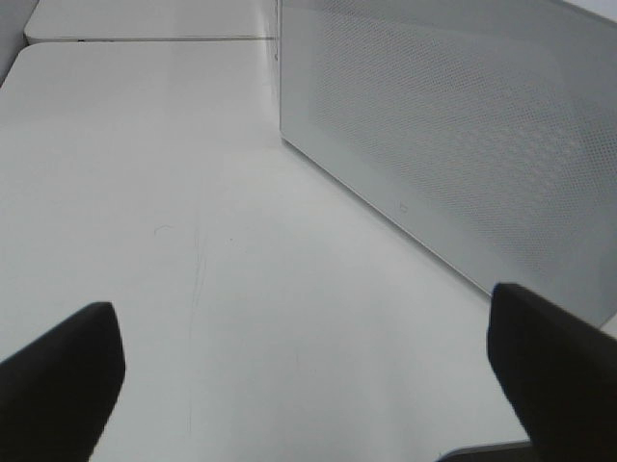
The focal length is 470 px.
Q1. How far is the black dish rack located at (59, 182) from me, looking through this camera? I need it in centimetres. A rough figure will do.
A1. not in view

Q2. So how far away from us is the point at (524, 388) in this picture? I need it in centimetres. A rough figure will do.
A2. 11

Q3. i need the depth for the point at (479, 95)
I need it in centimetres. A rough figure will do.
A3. 32

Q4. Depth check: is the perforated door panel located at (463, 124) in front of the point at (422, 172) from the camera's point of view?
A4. yes

